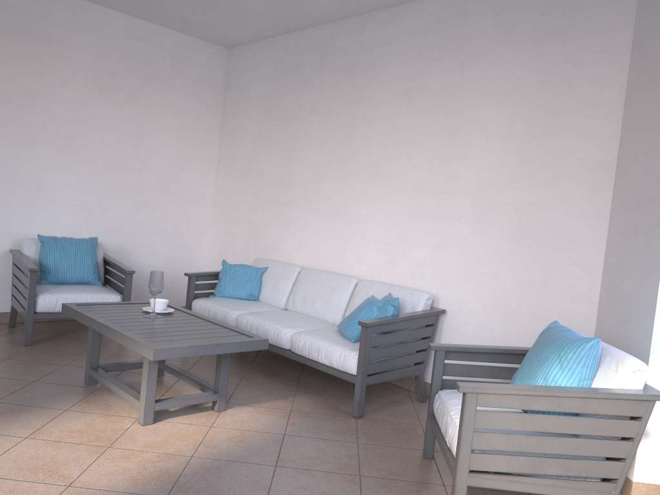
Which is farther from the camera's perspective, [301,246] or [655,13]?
[301,246]

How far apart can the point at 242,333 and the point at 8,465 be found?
1.32 metres

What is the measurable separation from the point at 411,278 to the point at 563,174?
1316 mm

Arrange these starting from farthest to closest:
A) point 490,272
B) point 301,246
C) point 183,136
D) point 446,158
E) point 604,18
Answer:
point 183,136
point 301,246
point 446,158
point 490,272
point 604,18

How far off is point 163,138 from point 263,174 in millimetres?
1102

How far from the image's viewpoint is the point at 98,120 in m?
5.30

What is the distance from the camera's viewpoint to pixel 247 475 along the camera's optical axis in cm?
258

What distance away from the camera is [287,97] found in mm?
5386

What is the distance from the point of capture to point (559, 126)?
3.48m

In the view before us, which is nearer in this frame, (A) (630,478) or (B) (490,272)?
(A) (630,478)

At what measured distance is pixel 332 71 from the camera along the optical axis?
496 cm

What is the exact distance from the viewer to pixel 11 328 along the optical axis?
4.79 m

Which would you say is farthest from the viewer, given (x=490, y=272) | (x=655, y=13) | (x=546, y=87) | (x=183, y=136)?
(x=183, y=136)

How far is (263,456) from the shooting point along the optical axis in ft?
9.21

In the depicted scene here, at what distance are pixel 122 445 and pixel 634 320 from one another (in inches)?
102

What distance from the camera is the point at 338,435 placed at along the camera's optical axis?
10.4 ft

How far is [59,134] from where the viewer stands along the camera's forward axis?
5075mm

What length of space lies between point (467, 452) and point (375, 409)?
1488mm

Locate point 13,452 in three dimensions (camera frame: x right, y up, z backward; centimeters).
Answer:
(-142, -92, -257)

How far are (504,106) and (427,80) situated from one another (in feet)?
2.28

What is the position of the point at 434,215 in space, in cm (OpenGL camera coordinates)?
(75, 23, -412)

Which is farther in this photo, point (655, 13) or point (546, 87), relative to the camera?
point (546, 87)

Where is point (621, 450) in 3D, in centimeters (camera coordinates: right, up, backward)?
(114, -79, -223)
